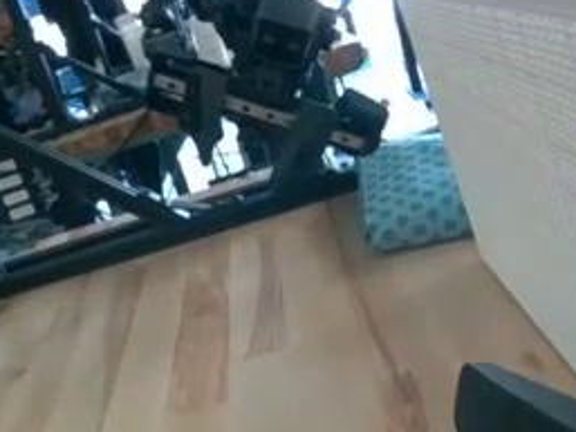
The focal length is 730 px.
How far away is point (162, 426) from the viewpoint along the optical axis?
1.464 ft

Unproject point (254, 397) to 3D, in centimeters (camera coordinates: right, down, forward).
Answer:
(-2.2, 11.3, 44.9)

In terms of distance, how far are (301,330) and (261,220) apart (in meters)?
0.26

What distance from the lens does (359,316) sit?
0.51 metres

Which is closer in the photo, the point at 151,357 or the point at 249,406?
the point at 249,406

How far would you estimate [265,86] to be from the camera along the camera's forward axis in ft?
1.92

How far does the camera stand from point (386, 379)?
1.417ft

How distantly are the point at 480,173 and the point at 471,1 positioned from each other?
0.13 m

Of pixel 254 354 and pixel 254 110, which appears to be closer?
pixel 254 354

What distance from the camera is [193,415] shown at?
1.469ft

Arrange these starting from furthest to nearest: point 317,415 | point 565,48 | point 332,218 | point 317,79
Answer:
point 332,218
point 317,79
point 317,415
point 565,48

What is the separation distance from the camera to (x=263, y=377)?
46.8 cm

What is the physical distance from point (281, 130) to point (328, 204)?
0.515ft

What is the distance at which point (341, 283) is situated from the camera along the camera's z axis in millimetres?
565

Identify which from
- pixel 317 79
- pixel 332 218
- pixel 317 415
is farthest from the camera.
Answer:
pixel 332 218

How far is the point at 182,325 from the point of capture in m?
0.58

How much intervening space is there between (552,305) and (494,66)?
0.13 meters

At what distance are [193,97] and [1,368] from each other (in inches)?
11.18

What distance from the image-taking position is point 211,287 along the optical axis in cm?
63.1

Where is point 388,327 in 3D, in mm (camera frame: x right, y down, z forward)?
(63, 73, 484)

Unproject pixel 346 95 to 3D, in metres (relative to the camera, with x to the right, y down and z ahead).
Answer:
(0.042, -0.093, 0.595)

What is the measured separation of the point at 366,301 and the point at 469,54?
0.718ft

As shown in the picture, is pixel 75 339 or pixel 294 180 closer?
pixel 75 339
